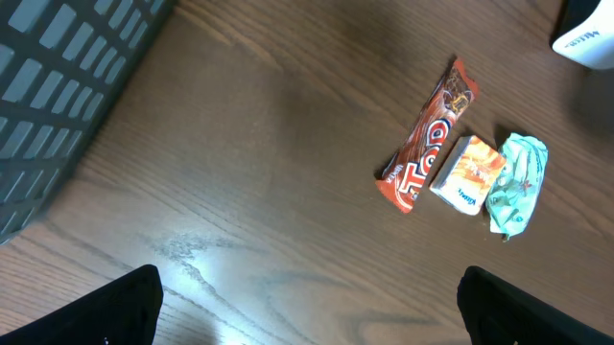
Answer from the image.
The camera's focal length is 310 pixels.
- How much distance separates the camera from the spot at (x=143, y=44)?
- 29.2 centimetres
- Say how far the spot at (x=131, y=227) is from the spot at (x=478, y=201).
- 36.5 centimetres
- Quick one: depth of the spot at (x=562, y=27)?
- 37.6 centimetres
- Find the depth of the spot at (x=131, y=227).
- 31.3 centimetres
